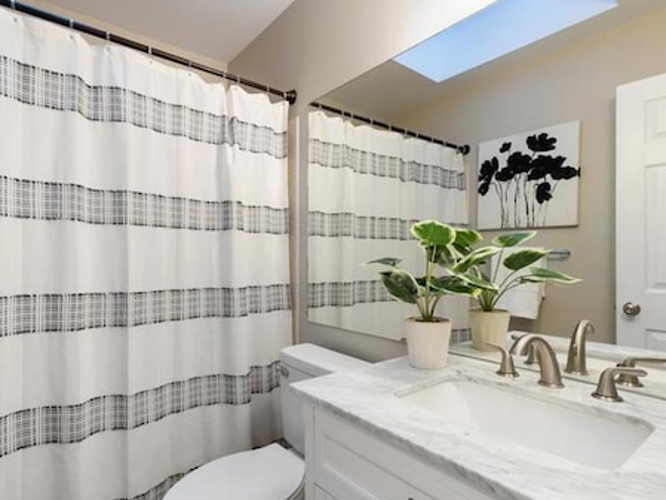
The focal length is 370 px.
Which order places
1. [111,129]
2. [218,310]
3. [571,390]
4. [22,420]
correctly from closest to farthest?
[571,390]
[22,420]
[111,129]
[218,310]

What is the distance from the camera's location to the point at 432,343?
3.48ft

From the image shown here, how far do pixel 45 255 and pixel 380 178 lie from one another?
3.95 feet

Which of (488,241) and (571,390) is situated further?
(488,241)

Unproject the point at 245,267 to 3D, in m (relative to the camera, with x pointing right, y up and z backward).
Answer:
(-0.38, -0.08, -1.61)

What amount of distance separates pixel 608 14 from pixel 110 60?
1499mm

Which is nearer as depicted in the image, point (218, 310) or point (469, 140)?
point (469, 140)

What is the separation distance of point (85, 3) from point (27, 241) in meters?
1.32

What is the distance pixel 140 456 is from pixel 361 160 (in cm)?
141

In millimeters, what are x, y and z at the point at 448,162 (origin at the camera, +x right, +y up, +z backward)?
(379, 287, -1279)

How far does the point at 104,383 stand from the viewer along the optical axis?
49.4 inches

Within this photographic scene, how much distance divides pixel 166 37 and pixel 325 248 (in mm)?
1504

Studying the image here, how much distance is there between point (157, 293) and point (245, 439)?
28.9 inches

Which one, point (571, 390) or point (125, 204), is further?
point (125, 204)

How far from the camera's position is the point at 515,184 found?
3.74ft

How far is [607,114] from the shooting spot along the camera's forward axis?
97 cm

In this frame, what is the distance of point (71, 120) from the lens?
3.96 ft

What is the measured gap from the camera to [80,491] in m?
1.16

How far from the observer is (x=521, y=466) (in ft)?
1.91

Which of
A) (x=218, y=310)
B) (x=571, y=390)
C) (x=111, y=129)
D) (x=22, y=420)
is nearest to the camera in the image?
(x=571, y=390)

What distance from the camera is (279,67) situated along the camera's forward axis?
1.93 metres

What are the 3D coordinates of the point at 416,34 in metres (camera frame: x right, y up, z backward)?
(0.28, 0.73, -1.33)

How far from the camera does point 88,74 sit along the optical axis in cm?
127
